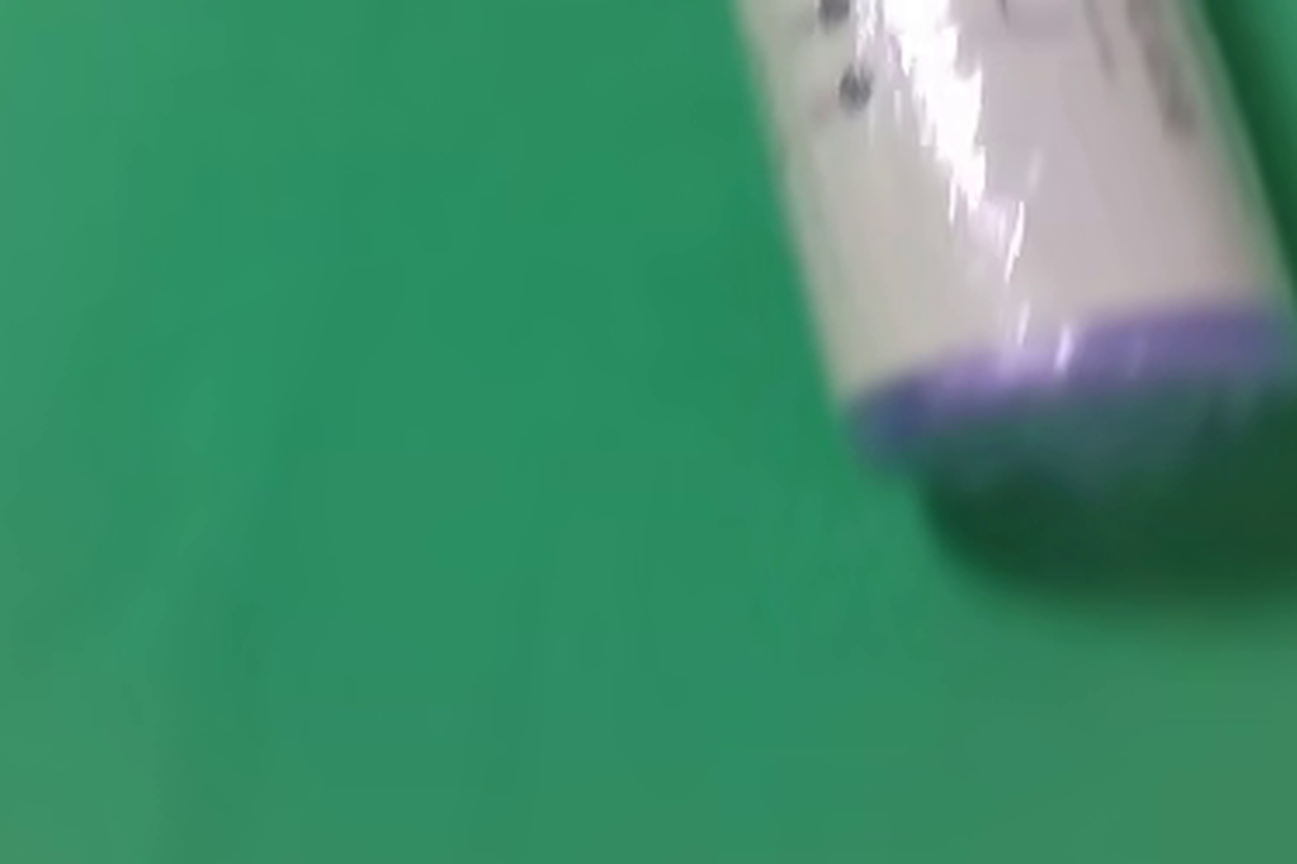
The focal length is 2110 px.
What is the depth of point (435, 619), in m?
0.33
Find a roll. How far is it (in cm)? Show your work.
Position in the image: (1045, 286)
Opposite edges: (773, 142), (1196, 8)
Size in pixels = sqrt((1196 - 773)**2 + (142 - 8)**2) = 444 px
Physical size ~ 6.1 cm
Distance = focal length * physical size / size in pixels = 2110 * 6.1 / 444 = 29.0 cm
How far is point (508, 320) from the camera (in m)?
0.34
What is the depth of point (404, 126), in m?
0.35
